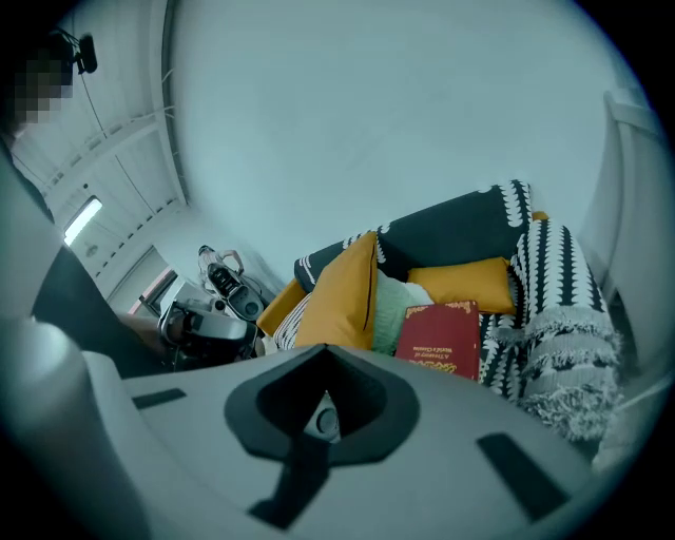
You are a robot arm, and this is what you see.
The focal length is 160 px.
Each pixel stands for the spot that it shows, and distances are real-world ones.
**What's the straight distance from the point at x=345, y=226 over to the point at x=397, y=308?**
About 52.3 centimeters apart.

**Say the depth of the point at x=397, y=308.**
44.7 centimeters.

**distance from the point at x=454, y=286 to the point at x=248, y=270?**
The distance is about 283.8 centimeters.

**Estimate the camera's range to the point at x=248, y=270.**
Somewhere near 261.0 centimeters.

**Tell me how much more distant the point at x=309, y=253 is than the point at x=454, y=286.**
80.6 centimeters, approximately.

